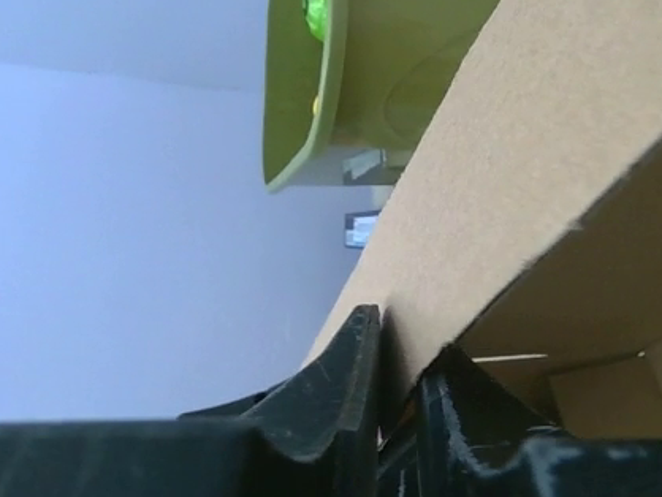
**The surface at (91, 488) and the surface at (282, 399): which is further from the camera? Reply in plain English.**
The surface at (282, 399) sits farther back.

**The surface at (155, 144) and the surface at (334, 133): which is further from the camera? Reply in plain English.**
The surface at (155, 144) sits farther back.

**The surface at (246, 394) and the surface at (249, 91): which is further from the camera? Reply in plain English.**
The surface at (249, 91) sits farther back.

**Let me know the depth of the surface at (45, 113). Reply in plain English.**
It's about 854 millimetres away.

